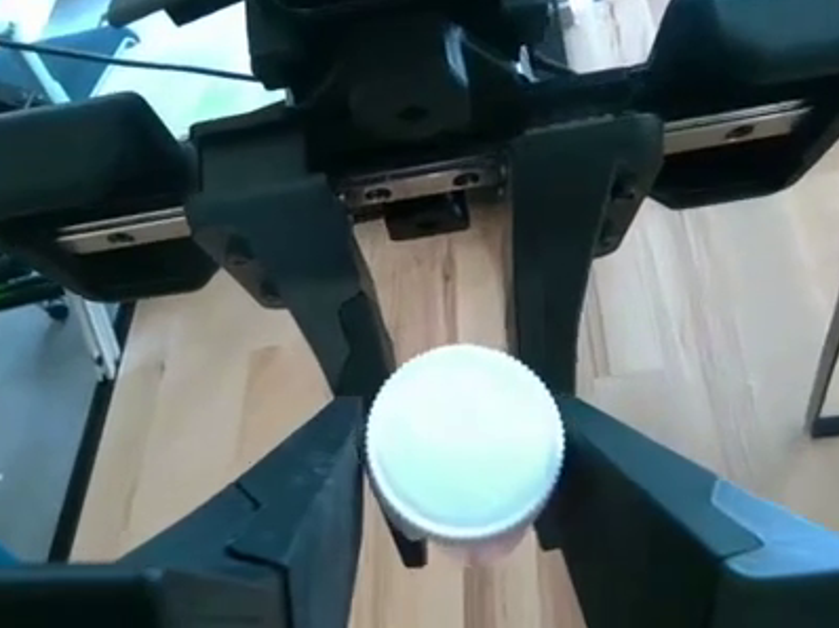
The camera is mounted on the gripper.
lens-to-white cap distance (meters) = 0.09
